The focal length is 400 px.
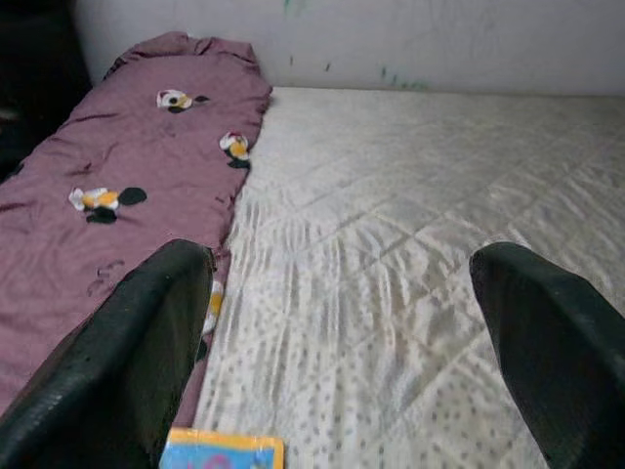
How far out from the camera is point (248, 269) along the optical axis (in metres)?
0.618

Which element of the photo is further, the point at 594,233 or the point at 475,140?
the point at 475,140

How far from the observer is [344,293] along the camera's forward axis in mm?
581

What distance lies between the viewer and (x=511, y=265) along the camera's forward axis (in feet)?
0.285

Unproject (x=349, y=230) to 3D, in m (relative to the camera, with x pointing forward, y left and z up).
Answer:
(0.703, -0.064, 0.000)

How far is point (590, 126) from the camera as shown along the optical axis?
1123 millimetres

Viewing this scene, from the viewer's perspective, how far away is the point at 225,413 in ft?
1.425

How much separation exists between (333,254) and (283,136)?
45.8cm

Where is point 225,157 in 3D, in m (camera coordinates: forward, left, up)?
(0.856, 0.188, 0.154)

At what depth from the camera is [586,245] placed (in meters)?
0.691

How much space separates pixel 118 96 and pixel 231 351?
84.0cm

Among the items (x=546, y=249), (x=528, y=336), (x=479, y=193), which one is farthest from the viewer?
(x=479, y=193)

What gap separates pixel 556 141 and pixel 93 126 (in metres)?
1.158

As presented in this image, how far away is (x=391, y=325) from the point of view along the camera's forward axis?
21.14 inches

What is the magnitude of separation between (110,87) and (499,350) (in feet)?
3.983

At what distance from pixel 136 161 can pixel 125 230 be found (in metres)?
0.232

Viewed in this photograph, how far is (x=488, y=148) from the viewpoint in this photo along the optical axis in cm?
99.2

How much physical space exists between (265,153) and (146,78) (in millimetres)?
456

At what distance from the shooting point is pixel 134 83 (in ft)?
3.547

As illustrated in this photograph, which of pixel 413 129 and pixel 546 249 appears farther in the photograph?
pixel 413 129

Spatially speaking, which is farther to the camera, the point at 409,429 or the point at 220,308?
the point at 220,308

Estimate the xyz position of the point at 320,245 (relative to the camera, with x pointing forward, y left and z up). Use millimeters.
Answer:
(668, -13, -26)

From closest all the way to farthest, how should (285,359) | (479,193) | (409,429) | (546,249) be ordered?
(409,429) → (285,359) → (546,249) → (479,193)
